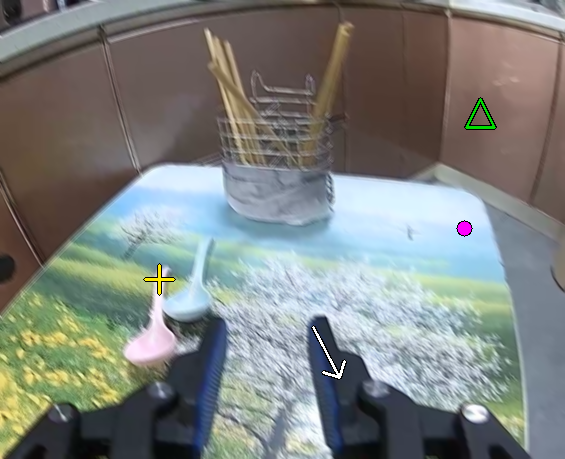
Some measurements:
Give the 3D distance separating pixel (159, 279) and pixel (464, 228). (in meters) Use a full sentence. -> Going straight from pixel (159, 279) to pixel (464, 228) covers 0.382 m.
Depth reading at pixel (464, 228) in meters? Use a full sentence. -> In this image, the depth of pixel (464, 228) is roughly 0.397 m.
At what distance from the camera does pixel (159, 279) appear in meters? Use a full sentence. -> The camera sees pixel (159, 279) at a depth of 0.351 m.
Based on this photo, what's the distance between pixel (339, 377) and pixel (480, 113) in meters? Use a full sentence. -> The real-world distance between pixel (339, 377) and pixel (480, 113) is approximately 1.311 m.
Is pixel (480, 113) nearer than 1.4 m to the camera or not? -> yes
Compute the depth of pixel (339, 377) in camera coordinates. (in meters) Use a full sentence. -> The distance between the lens and pixel (339, 377) is 0.080 m.
